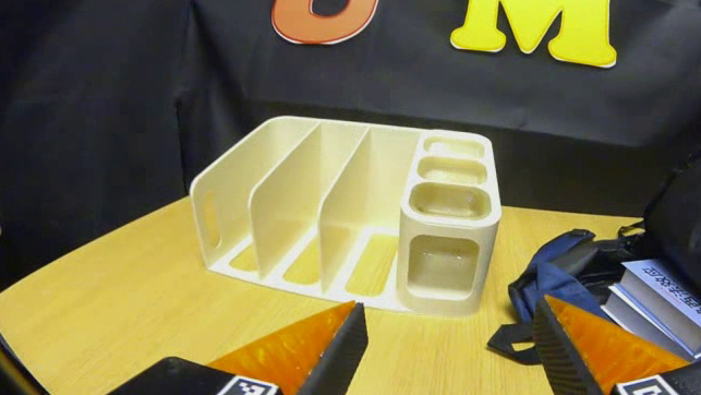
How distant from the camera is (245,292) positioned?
0.378m

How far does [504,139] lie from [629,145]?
0.261 m

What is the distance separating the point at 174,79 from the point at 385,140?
2.107 feet

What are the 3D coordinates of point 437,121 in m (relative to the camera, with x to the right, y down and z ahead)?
(0.168, -0.169, 0.646)

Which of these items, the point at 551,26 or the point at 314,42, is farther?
the point at 314,42

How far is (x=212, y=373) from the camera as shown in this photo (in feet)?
0.261

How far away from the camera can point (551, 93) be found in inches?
21.79

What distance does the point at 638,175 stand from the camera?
0.514m

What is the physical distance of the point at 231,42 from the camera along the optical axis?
2.409ft

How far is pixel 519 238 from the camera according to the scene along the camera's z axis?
506 millimetres

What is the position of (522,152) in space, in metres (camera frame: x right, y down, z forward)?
(0.328, -0.097, 0.596)

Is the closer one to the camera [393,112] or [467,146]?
[467,146]

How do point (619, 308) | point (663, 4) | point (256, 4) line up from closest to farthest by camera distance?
point (619, 308), point (663, 4), point (256, 4)

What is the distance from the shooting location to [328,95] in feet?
2.324

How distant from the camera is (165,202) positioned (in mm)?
857

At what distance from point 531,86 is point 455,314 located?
0.509 m

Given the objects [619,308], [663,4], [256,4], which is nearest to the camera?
[619,308]

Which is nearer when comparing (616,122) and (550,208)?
(616,122)

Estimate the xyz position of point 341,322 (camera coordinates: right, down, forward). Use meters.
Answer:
(-0.006, 0.056, 0.131)

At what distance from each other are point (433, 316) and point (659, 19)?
738 millimetres

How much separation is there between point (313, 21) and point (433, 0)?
0.263 meters

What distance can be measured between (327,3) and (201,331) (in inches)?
27.65

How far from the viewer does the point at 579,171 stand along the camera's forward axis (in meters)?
0.567
